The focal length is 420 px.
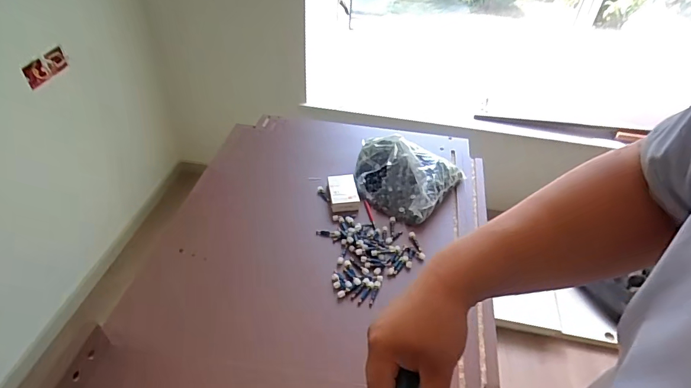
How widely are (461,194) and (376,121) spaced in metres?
0.72

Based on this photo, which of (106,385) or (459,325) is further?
(106,385)

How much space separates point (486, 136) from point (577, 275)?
121.2 cm

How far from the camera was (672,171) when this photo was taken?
31.8 centimetres

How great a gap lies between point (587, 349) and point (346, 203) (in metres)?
1.04

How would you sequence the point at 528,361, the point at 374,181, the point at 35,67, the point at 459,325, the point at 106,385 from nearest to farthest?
the point at 459,325 → the point at 106,385 → the point at 374,181 → the point at 528,361 → the point at 35,67

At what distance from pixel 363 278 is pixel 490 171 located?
100.1cm

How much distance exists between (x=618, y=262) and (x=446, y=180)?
0.49m

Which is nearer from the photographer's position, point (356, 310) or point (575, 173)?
point (575, 173)

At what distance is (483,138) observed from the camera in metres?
1.51

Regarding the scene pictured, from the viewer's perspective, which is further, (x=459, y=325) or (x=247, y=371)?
(x=247, y=371)

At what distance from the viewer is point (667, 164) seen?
1.058 feet

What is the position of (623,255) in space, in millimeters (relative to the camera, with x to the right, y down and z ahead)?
(241, 53, 363)

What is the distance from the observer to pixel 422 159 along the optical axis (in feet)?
2.88

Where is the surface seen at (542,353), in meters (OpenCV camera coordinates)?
(0.625, 0.509, 1.335)

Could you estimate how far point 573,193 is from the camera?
15.27 inches

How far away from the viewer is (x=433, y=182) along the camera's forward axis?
828 mm

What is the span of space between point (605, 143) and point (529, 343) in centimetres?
76.1

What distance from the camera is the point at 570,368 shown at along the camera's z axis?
129.1 cm

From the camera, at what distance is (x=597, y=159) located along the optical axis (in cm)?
39.7

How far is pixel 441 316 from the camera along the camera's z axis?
0.36 metres

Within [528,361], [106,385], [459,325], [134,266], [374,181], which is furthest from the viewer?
[134,266]

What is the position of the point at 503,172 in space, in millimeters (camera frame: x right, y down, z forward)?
(583, -80, 1548)
